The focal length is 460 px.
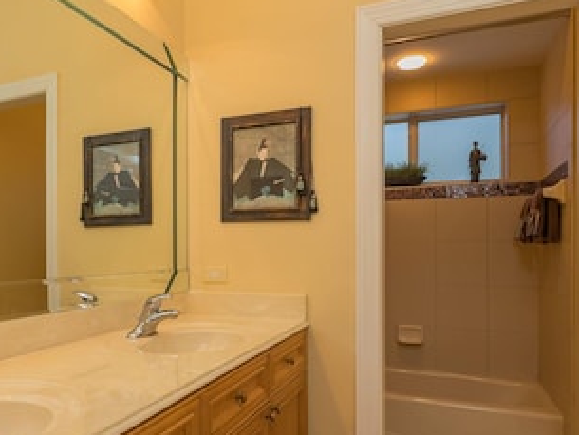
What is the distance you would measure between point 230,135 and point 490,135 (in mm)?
2393

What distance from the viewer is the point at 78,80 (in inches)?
57.2

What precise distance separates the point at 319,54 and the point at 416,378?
2.40m

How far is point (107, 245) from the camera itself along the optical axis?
156 centimetres

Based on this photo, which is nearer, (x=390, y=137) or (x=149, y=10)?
(x=149, y=10)

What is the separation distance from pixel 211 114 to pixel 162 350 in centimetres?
104

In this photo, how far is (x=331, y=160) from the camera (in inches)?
72.6

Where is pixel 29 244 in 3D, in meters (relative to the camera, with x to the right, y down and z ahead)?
(-0.76, 0.08, 1.22)

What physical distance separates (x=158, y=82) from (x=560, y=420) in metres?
2.48

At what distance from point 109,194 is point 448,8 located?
1.38 meters

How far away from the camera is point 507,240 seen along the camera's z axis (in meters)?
3.36

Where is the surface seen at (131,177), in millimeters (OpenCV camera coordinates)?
(-627, -153, 1716)

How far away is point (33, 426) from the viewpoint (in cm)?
77

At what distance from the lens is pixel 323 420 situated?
180 centimetres

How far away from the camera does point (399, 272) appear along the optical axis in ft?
11.6

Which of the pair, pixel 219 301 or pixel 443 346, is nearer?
pixel 219 301

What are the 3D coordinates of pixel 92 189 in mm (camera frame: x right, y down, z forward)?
(-700, -98, 1511)

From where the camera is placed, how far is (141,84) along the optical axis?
1799 mm

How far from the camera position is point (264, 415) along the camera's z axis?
4.45 feet

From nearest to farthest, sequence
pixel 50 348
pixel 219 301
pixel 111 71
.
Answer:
pixel 50 348
pixel 111 71
pixel 219 301

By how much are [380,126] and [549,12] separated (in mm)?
678

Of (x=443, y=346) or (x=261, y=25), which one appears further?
(x=443, y=346)

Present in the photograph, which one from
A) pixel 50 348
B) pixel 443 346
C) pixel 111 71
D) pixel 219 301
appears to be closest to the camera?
pixel 50 348
